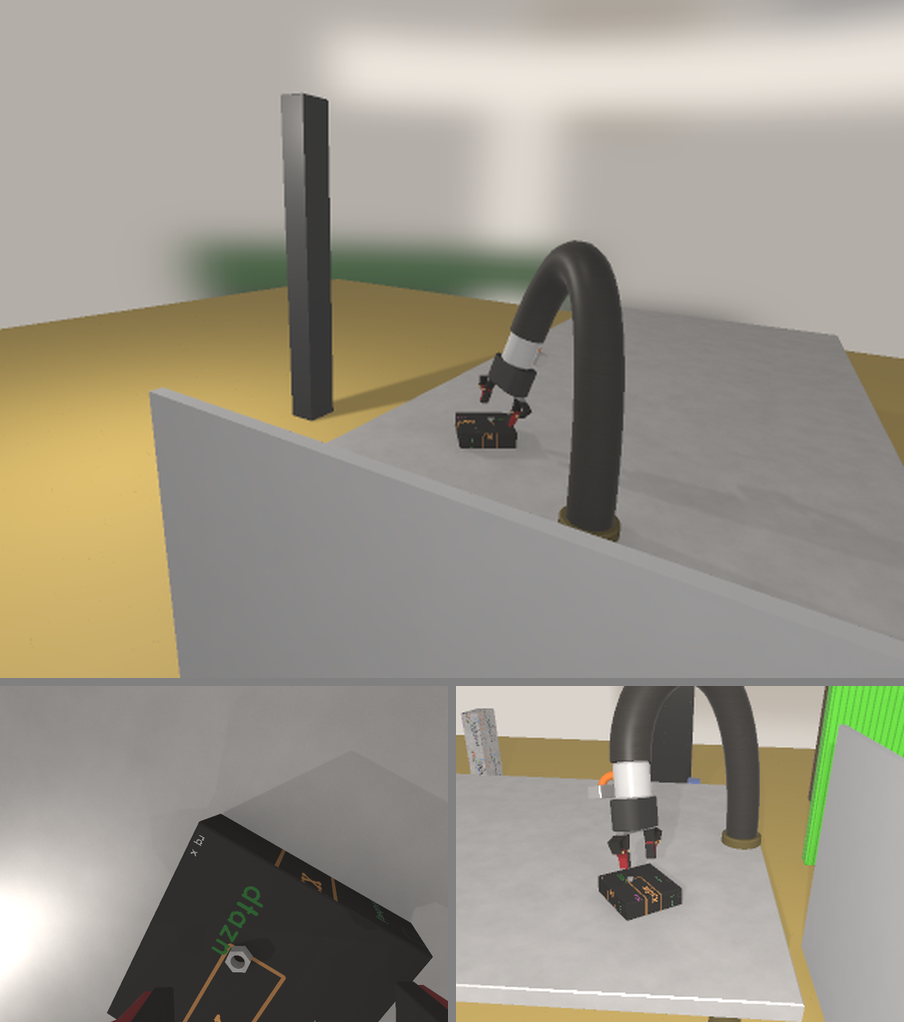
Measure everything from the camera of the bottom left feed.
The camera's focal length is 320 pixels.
Prompt: Figure out the distance from the fingertips to the box. In cm, please. Roughly is fine. Spell it out.
Response: three centimetres

